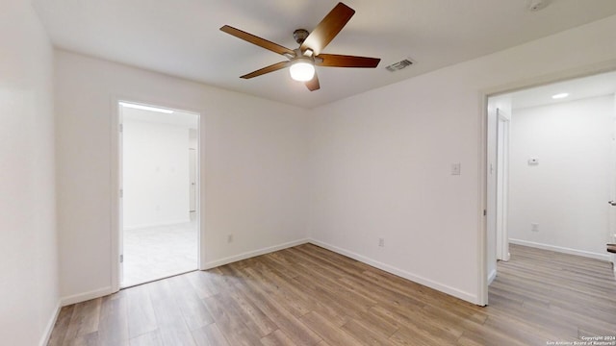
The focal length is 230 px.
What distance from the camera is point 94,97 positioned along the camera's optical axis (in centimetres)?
246

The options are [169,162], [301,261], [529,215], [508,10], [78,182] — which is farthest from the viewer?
[169,162]

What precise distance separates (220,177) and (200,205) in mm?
464

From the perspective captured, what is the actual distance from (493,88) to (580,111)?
2945mm

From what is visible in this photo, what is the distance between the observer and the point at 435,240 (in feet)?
8.87

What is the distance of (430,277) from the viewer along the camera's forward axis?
2.73 m

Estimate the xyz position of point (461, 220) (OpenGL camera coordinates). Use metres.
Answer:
(1.64, -0.51, -2.50)

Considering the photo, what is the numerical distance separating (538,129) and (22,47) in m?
6.43

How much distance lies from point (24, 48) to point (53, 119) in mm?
954

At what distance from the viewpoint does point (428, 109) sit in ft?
9.05

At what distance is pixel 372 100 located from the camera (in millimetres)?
3355

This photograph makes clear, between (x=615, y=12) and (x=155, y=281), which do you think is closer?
(x=615, y=12)

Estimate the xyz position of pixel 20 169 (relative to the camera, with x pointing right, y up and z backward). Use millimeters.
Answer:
(-1789, 21, -1461)

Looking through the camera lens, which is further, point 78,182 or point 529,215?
point 529,215

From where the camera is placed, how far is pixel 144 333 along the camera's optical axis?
1949 mm

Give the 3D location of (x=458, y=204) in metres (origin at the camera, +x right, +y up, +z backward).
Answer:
(1.62, -0.34, -2.53)

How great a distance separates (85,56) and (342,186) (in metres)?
3.48

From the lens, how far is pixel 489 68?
7.54ft

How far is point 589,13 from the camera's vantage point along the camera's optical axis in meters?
1.70

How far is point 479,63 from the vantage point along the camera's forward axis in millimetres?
2357

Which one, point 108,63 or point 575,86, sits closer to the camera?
point 108,63

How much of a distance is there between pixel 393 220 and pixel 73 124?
3745mm

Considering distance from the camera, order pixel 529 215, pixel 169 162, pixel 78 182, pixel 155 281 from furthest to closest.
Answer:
pixel 169 162, pixel 529 215, pixel 155 281, pixel 78 182
